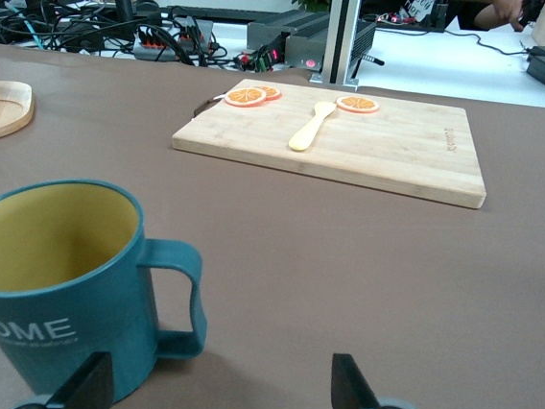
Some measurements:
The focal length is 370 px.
offset from gripper axis to the dark teal cup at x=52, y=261 (mm) ... left by 102, up by 42
estimated depth of the dark teal cup (mm) ... 215
